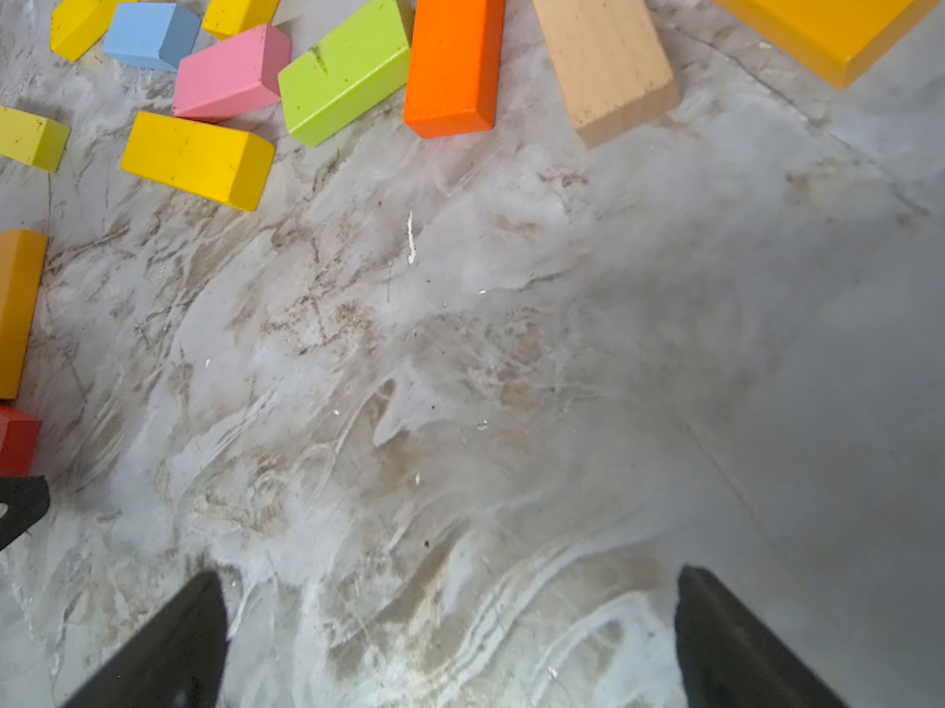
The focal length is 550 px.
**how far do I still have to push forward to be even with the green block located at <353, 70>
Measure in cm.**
Around 15.5 cm forward.

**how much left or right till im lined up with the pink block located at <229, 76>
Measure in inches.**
About 4.0 in to the left, I think.

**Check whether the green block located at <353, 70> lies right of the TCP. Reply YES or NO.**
NO

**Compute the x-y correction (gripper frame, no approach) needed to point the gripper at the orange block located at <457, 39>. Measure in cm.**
Move the gripper 0.1 cm to the left and 7.6 cm up.

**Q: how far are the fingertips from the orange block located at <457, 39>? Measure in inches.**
Roughly 6.2 in.

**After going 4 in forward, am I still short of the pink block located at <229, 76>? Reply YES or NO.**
YES

